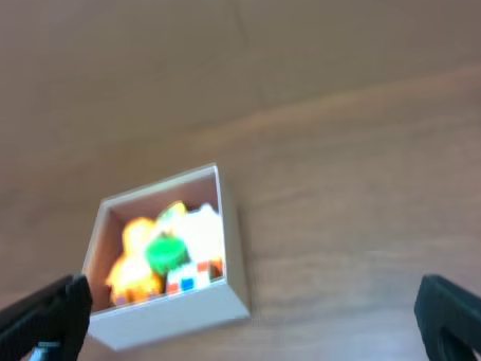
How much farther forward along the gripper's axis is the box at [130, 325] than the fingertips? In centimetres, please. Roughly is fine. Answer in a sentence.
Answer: The forward distance from the fingertips along the gripper's axis to the box at [130, 325] is 22 cm.
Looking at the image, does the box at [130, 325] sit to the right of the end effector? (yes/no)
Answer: no
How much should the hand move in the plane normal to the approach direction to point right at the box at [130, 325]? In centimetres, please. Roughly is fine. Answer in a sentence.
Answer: Aligning the claw with the box at [130, 325] in the gripper's frame takes 14 cm left and 27 cm down.
